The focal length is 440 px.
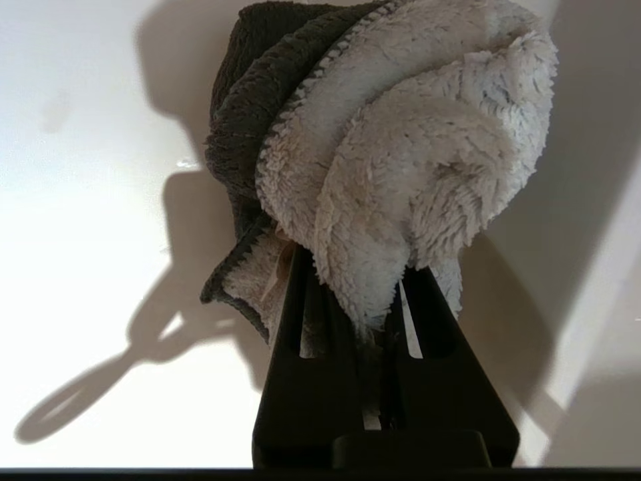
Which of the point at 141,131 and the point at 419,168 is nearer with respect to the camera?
the point at 419,168

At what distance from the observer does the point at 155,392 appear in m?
0.171

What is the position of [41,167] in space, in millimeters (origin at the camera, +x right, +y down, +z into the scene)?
(-91, -24, 139)

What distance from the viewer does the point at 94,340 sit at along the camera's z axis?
159 millimetres

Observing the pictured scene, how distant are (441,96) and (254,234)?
2.40 inches

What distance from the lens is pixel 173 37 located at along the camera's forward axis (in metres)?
0.136

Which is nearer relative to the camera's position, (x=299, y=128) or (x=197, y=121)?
(x=299, y=128)

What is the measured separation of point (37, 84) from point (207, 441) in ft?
0.486

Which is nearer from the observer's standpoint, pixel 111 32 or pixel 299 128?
pixel 299 128

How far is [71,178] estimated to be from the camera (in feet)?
0.467

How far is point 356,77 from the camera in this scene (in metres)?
0.093

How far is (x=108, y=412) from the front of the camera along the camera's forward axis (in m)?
0.169

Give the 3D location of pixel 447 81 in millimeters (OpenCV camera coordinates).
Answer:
(26, -32, 88)

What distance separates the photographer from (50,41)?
0.130 meters

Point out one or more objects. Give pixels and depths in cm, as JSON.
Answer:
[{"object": "towel", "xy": [407, 146], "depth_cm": 8.6}]

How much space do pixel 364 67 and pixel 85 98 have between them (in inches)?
3.73

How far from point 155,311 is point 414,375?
114 mm

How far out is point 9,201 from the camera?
0.459ft
